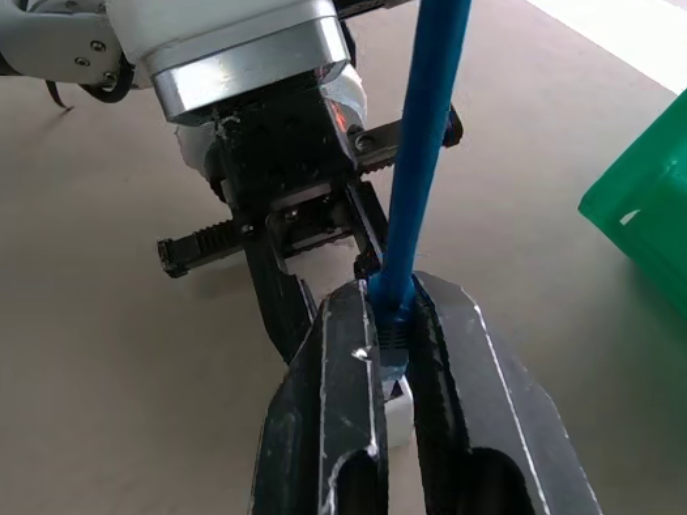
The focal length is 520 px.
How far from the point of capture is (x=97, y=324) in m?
0.194

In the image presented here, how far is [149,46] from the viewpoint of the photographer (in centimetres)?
10.7

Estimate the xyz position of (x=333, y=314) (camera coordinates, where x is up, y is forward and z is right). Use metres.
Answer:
(-0.009, 0.079, -0.002)

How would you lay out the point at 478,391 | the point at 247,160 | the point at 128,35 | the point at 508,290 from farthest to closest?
the point at 508,290 > the point at 247,160 > the point at 128,35 > the point at 478,391

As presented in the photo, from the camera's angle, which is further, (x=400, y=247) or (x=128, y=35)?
(x=128, y=35)

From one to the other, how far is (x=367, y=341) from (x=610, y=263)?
15.8cm

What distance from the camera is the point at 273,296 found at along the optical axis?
0.156m

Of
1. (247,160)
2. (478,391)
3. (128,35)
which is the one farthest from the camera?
(247,160)

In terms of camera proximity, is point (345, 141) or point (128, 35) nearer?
point (128, 35)

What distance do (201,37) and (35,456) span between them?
146mm

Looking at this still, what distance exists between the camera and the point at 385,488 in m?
0.064

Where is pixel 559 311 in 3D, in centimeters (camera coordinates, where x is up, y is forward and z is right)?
(-1.9, 18.5, 7.7)

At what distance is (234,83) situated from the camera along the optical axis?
114 millimetres

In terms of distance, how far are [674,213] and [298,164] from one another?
0.118 m

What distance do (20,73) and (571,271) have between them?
0.761 feet

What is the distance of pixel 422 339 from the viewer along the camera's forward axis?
0.255 ft

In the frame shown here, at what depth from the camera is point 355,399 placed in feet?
0.208

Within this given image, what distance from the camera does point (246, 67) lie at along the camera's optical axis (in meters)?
0.113

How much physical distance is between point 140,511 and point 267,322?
0.229ft

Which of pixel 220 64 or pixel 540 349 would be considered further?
pixel 540 349

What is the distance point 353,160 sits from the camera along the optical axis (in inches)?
6.26

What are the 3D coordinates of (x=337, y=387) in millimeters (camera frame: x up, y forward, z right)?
(-16, 65, -1)
